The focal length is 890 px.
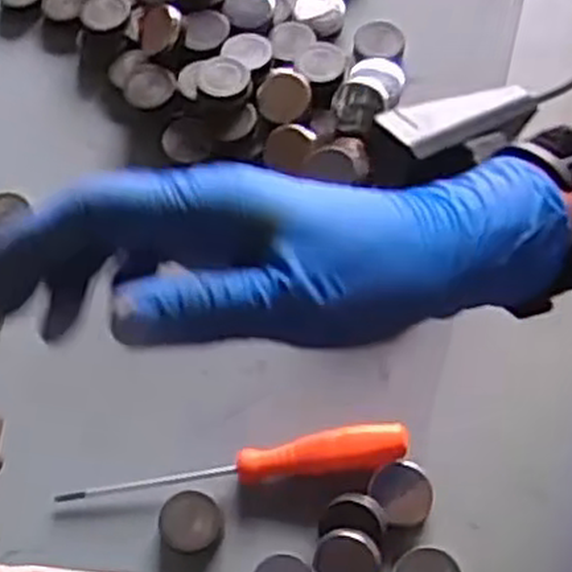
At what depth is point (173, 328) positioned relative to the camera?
25.8 centimetres

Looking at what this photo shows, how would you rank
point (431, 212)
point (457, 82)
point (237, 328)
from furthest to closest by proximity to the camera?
point (457, 82)
point (431, 212)
point (237, 328)

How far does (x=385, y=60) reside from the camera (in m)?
0.583

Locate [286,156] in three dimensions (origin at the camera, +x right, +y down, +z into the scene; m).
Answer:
(0.000, -0.081, 0.564)

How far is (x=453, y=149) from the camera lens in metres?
0.360

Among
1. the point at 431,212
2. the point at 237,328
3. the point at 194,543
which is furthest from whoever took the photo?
the point at 194,543

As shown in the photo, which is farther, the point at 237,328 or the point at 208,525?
the point at 208,525

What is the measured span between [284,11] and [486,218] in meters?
0.371

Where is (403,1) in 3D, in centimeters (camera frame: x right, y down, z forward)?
(8.0, -19.4, 62.2)

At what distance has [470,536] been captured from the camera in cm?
45.8

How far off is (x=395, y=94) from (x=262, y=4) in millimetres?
113

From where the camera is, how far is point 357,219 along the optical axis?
0.279 meters

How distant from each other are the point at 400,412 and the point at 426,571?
8.2cm

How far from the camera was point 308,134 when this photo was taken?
1.850ft

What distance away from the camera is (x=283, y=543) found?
1.485 ft

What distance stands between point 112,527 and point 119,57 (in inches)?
12.42

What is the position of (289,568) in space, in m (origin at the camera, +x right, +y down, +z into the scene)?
(0.002, 0.144, 0.445)

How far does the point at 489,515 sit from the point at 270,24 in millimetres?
350

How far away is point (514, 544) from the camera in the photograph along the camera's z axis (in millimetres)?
457

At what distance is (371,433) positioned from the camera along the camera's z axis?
0.466 m

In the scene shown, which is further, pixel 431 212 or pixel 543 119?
pixel 543 119

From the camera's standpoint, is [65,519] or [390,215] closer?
[390,215]

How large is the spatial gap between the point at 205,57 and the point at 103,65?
0.072m
